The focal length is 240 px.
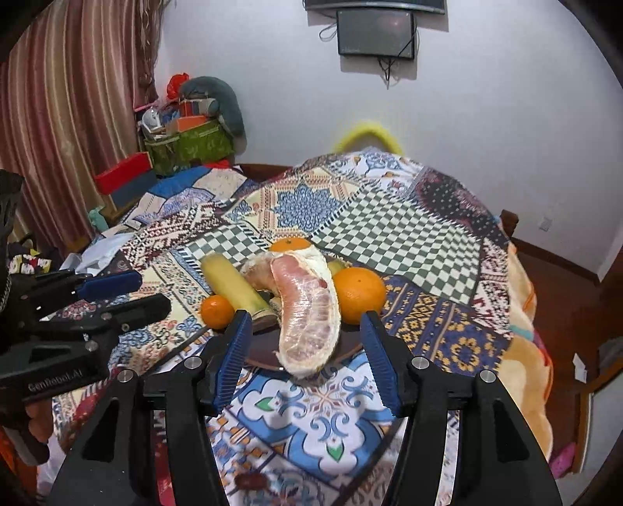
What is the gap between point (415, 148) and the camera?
3.753ft

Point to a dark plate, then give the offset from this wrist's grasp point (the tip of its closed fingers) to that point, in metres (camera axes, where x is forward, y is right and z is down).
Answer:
(264, 352), offset (0.091, -0.040, 0.055)

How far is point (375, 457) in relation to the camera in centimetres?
14.0

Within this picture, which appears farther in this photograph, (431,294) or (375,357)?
(431,294)

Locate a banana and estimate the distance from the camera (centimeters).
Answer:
(233, 286), 24.7 centimeters

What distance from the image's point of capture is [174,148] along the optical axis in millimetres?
1289

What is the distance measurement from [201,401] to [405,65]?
4.628 ft

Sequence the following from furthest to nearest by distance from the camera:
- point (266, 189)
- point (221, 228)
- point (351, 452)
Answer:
1. point (266, 189)
2. point (221, 228)
3. point (351, 452)

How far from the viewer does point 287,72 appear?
1129 millimetres

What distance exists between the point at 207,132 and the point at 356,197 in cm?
137.5

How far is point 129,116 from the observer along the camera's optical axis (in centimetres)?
119.2

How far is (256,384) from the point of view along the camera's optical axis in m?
0.20

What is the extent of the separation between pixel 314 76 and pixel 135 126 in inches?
52.85

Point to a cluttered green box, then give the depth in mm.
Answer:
(187, 147), 1272 mm

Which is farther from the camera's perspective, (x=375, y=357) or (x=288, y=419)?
(x=288, y=419)

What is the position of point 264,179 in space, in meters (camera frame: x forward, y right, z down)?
(0.940, -0.163, -0.322)

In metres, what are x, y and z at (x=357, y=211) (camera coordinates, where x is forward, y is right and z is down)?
(0.437, 0.099, -0.087)

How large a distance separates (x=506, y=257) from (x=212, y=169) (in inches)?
43.90

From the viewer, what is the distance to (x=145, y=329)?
24.1cm

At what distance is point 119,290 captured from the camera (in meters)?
0.15

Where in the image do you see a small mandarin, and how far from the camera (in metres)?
(217, 311), 0.217 metres
